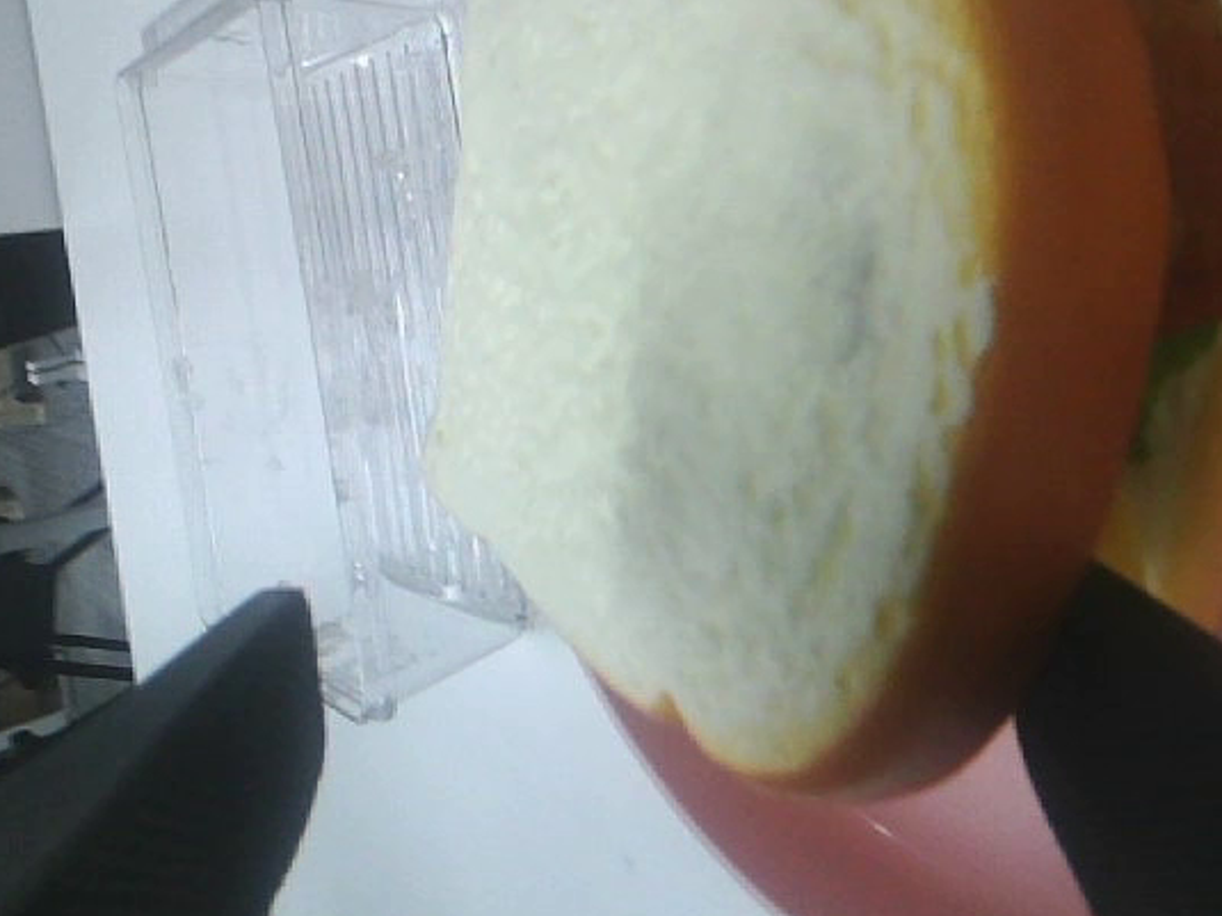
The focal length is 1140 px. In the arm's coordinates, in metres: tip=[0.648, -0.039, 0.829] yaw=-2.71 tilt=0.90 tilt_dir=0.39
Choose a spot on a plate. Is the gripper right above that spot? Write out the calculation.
Plate: pixel (949, 864)
Going straight down, the gripper lands at: (647, 651)
Gap right in the picture: about -0.008 m (measured parallel to the ground, though from here the point appears right of the landing spot)
Gap up in the picture: about -0.075 m
Picture right, in the arm's axes = (cos(yaw), sin(yaw)) = (cos(-2.71), sin(-2.71)) = (-0.908, -0.418)
Picture up, in the arm's axes = (-sin(yaw), cos(yaw)) = (0.418, -0.908)
Move = gap right * picture right + gap up * picture up = -0.008 * (-0.908, -0.418) + (-0.075) * (0.418, -0.908) = (-0.024, 0.071) m
Target = tip + move = (0.648, -0.039) + (-0.024, 0.071) = (0.624, 0.032) m
Distance to move = sqrt((-0.024)^2 + 0.071^2) = 0.075 m
Lined up (within 0.02 m)? 0.075 >= 0.02, so no
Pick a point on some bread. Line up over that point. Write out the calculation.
Bread: pixel (812, 225)
Going straight down, the gripper lands at: (647, 651)
Gap right in the picture: about 0.015 m
Gap up in the picture: about 0.048 m
Picture right, in the arm's axes = (cos(yaw), sin(yaw)) = (cos(-2.71), sin(-2.71)) = (-0.908, -0.418)
Picture up, in the arm's axes = (-sin(yaw), cos(yaw)) = (0.418, -0.908)
Move = gap right * picture right + gap up * picture up = 0.015 * (-0.908, -0.418) + 0.048 * (0.418, -0.908) = (0.006, -0.050) m
Target = tip + move = (0.648, -0.039) + (0.006, -0.050) = (0.654, -0.089) m
Distance to move = sqrt(0.006^2 + (-0.050)^2) = 0.050 m
Lined up to begin with (within 0.02 m)? 0.050 >= 0.02, so no
